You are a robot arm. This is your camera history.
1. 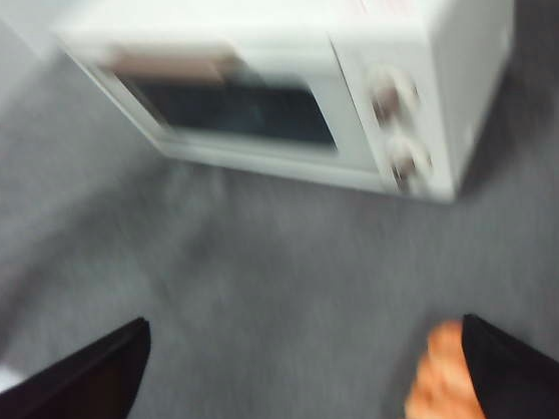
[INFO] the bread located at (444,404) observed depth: 289 millimetres
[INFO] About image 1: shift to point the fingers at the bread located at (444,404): right by 87 millimetres, then down by 140 millimetres
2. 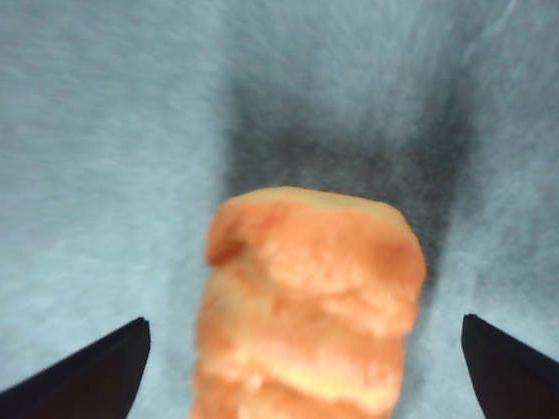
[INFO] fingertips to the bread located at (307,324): 20 millimetres
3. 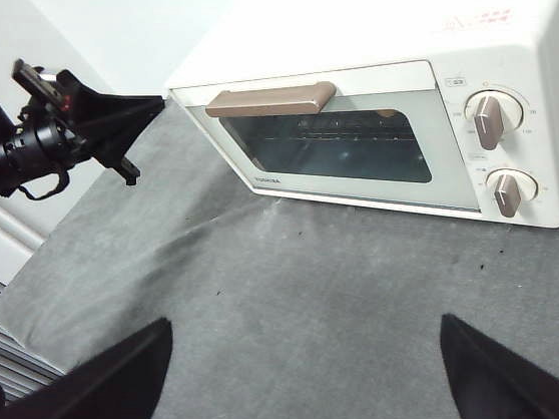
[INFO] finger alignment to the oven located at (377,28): right by 52 millimetres, then up by 84 millimetres
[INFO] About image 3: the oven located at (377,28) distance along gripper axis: 259 millimetres
